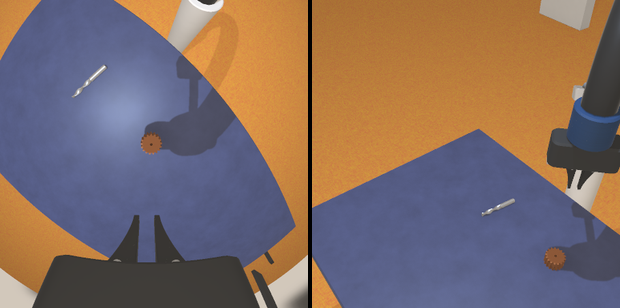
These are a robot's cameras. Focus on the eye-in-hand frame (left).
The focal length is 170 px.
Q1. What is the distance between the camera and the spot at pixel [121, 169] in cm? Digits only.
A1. 39

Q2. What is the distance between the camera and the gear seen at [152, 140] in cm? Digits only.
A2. 35

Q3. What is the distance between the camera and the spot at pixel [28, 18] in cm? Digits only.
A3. 25

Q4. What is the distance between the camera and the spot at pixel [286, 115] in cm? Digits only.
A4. 111

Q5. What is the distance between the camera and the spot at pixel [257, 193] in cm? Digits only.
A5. 44

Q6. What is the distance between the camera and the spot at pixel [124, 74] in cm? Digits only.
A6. 32

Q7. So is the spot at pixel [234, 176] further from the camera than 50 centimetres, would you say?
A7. nope

